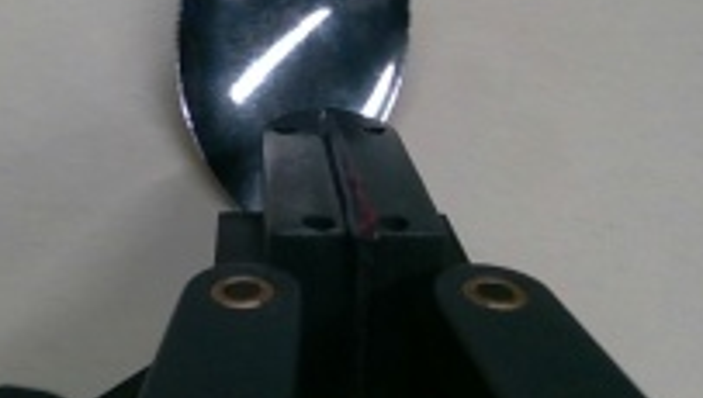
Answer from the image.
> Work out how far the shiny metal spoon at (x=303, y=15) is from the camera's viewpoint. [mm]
102
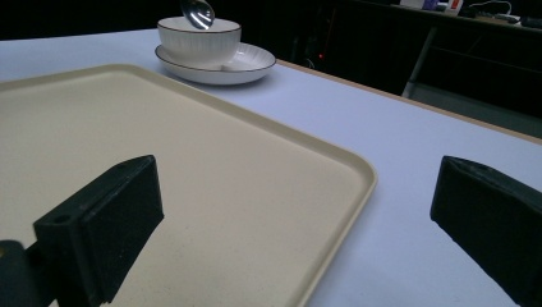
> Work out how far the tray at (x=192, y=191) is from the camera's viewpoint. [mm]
207
